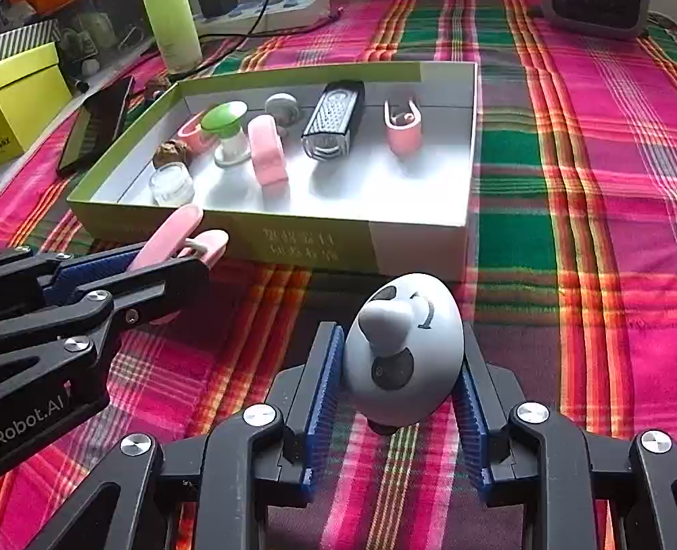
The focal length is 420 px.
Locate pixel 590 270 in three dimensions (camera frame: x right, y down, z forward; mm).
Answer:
(113, 0, 163)

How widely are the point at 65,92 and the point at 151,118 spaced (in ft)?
1.19

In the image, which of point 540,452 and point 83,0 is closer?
point 540,452

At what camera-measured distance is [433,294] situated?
10.7 centimetres

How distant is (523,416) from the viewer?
7.6cm

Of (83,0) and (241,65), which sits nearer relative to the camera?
(241,65)

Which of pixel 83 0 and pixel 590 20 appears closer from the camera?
pixel 590 20

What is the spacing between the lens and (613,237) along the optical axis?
17.0cm

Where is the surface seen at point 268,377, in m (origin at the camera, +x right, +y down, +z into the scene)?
(-0.030, 0.043, 0.169)

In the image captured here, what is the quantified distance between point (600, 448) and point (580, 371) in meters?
0.08

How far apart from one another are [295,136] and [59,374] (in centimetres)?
22.7

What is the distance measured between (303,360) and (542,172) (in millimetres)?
161

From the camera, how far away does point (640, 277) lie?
0.503 ft

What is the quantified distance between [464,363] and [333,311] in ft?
0.29

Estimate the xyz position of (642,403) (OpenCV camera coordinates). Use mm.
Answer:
(112, 53, 122)

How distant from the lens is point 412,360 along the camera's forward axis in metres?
0.10

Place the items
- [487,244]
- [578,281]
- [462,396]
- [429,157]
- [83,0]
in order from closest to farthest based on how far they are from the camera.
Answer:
[462,396] → [578,281] → [487,244] → [429,157] → [83,0]

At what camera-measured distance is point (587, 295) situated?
6.15 inches

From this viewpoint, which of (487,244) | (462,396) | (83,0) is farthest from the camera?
(83,0)

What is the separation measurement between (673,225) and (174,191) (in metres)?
0.29

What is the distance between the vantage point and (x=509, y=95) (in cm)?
26.0

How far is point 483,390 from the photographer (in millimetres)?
87

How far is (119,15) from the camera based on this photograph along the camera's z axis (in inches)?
20.48
